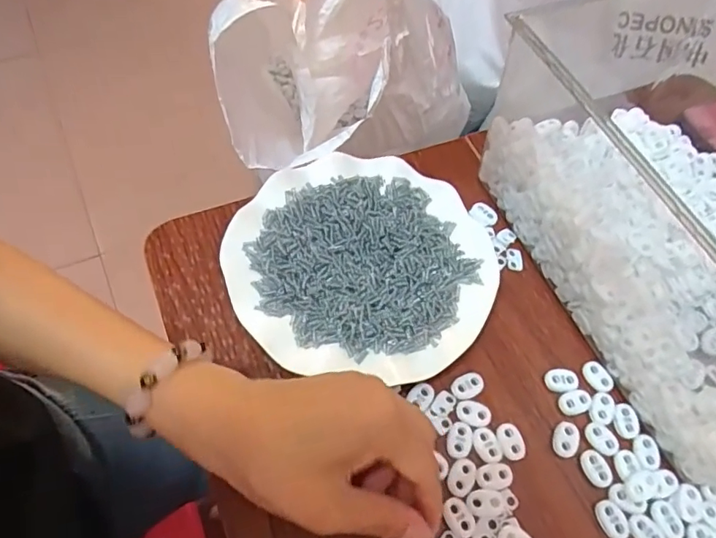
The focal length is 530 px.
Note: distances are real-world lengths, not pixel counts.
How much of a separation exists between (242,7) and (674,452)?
47.8cm

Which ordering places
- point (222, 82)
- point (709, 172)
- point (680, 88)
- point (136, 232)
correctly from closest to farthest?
point (709, 172), point (680, 88), point (222, 82), point (136, 232)

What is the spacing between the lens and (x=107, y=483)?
422 mm

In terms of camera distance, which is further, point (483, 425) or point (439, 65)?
point (439, 65)

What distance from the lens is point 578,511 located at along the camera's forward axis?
1.051 ft

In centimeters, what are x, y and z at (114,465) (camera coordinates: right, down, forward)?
(-19.7, 15.9, 42.5)

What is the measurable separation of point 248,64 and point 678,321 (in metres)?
0.673

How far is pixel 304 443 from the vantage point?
24.2cm

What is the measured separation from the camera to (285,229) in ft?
1.253

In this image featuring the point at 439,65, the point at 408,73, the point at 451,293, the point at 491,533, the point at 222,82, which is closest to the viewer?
the point at 491,533

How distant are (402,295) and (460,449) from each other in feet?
0.348

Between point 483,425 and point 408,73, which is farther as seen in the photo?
point 408,73

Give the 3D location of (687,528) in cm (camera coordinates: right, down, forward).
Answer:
(19.8, 15.6, 31.6)

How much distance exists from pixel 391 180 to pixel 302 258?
9.8 cm

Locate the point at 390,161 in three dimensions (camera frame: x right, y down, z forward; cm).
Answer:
(2.6, -8.5, 41.3)

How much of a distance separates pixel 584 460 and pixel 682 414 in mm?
66

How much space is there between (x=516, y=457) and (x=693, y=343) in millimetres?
157

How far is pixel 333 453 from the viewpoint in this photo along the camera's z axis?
0.244 meters

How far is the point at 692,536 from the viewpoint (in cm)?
31.4

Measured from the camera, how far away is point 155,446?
17.07 inches

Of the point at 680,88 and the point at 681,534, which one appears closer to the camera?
the point at 681,534

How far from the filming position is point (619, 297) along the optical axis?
34.8cm

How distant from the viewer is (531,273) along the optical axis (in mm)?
407
